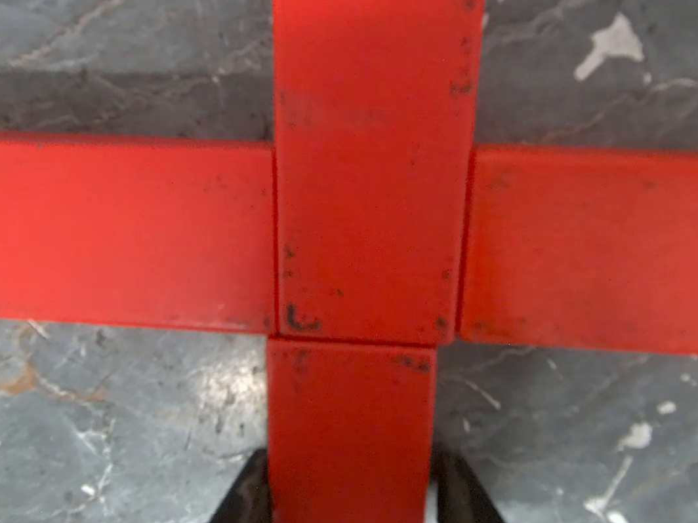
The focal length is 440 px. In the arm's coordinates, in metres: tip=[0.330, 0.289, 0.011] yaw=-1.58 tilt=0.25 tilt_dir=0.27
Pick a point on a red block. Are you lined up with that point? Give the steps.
Red block: pixel (632, 251)
Spot straight below the gripper: (365, 472)
Error right in the picture: about 0.042 m
Error up in the picture: about 0.051 m
Picture right, in the arm's axes = (cos(yaw), sin(yaw)) = (cos(-1.58), sin(-1.58)) = (-0.009, -1.000)
Picture up, in the arm's axes = (-sin(yaw), cos(yaw)) = (1.000, -0.009)
Move = error right * picture right + error up * picture up = 0.042 * (-0.009, -1.000) + 0.051 * (1.000, -0.009) = (0.051, -0.042) m
New position = tip + move = (0.330, 0.289) + (0.051, -0.042) = (0.381, 0.247) m
Distance to move = sqrt(0.051^2 + (-0.042)^2) = 0.066 m
Lined up (within 0.02 m)? 0.066 >= 0.02, so no
